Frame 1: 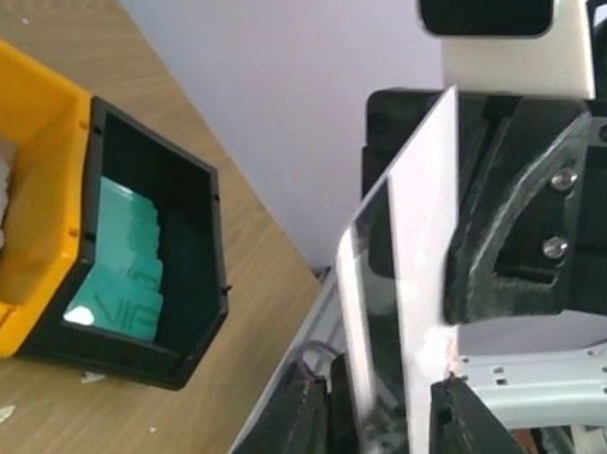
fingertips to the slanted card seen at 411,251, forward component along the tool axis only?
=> Approx. 0.7 cm.
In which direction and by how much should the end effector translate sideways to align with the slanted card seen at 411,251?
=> For the slanted card seen at 411,251: 0.5 cm right.
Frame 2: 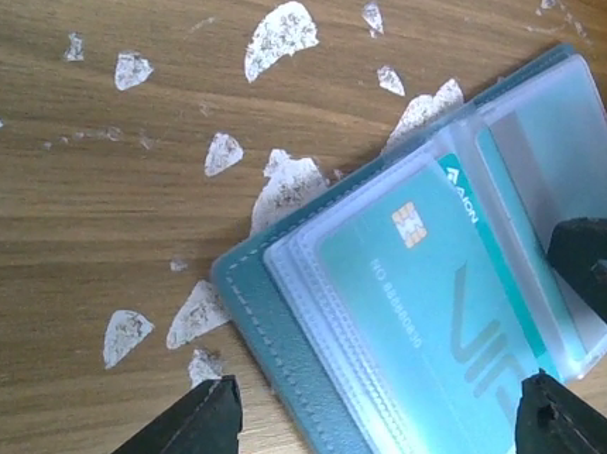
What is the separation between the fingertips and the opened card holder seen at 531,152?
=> 11.0 cm.
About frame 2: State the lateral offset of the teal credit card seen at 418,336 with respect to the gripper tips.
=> My estimate is 1.1 cm right.
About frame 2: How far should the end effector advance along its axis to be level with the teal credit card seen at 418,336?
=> About 4.9 cm along the axis.
